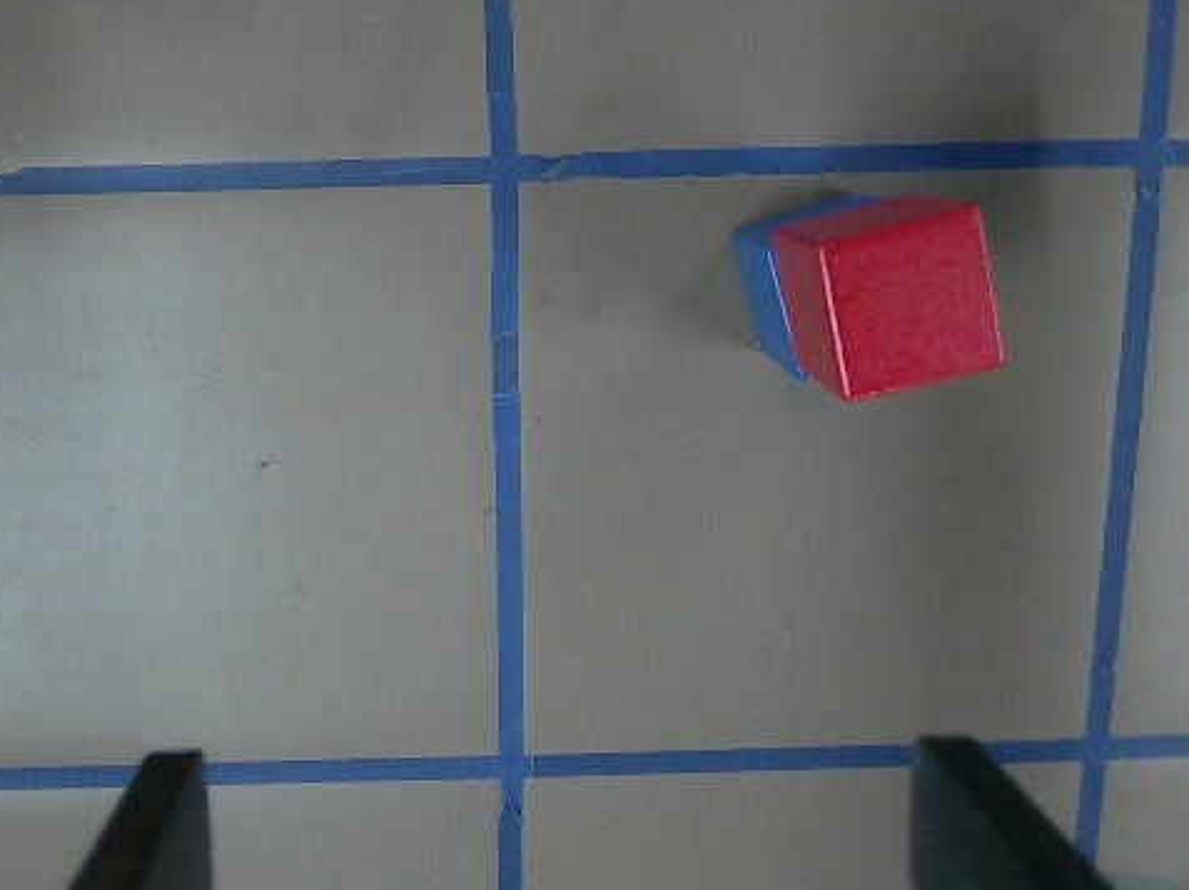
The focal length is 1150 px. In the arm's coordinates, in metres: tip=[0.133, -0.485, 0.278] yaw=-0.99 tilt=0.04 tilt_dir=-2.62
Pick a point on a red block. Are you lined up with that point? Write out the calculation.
Red block: at (886, 277)
Spot straight below the gripper: (502, 406)
Gap right in the image ≈ 0.108 m
Gap up in the image ≈ 0.055 m
Image right, in the arm's axes = (cos(yaw), sin(yaw)) = (cos(-0.99), sin(-0.99)) = (0.549, -0.836)
Image up, in the arm's axes = (-sin(yaw), cos(yaw)) = (0.836, 0.549)
Move = gap right × image right + gap up × image up = 0.108 × (0.549, -0.836) + 0.055 × (0.836, 0.549) = (0.105, -0.060) m
New position = tip + move = (0.133, -0.485) + (0.105, -0.060) = (0.238, -0.545) m
Distance to move = √(0.105² + (-0.060)²) = 0.121 m
Lined up (within 0.02 m)? 0.121 ≥ 0.02, so no
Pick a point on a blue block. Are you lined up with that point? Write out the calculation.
Blue block: at (751, 240)
Spot straight below the gripper: (502, 406)
Gap right in the image ≈ 0.087 m
Gap up in the image ≈ 0.064 m
Image right, in the arm's axes = (cos(yaw), sin(yaw)) = (cos(-0.99), sin(-0.99)) = (0.549, -0.836)
Image up, in the arm's axes = (-sin(yaw), cos(yaw)) = (0.836, 0.549)
Move = gap right × image right + gap up × image up = 0.087 × (0.549, -0.836) + 0.064 × (0.836, 0.549) = (0.101, -0.038) m
New position = tip + move = (0.133, -0.485) + (0.101, -0.038) = (0.234, -0.523) m
Distance to move = √(0.101² + (-0.038)²) = 0.108 m
Lined up (within 0.02 m)? 0.108 ≥ 0.02, so no
